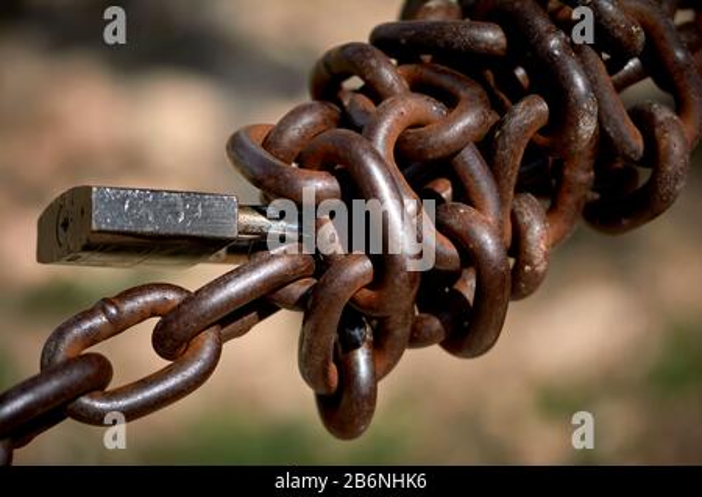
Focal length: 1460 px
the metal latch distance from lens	33 centimetres
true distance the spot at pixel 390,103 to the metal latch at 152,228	7 centimetres
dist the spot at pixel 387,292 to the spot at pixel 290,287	2 centimetres
